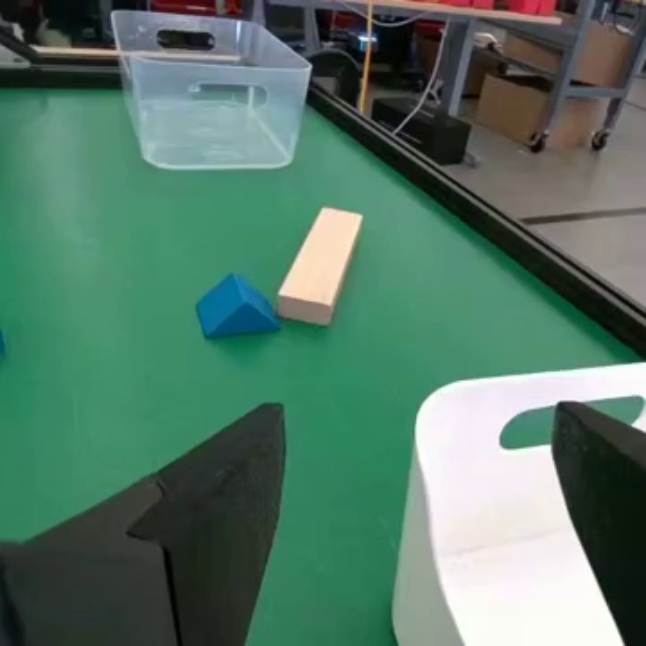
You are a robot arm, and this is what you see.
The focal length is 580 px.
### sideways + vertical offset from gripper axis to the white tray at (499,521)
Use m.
right: 0.040 meters, down: 0.085 meters

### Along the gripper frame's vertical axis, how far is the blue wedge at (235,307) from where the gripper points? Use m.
down: 0.037 meters

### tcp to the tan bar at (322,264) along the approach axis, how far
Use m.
0.235 meters

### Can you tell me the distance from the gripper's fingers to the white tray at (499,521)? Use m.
0.121 meters

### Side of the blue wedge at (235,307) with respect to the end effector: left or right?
left

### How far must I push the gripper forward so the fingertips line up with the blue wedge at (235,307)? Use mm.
177 millimeters

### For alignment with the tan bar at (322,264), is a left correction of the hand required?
yes

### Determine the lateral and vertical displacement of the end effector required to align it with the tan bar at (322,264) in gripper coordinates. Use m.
left: 0.034 meters, down: 0.029 meters

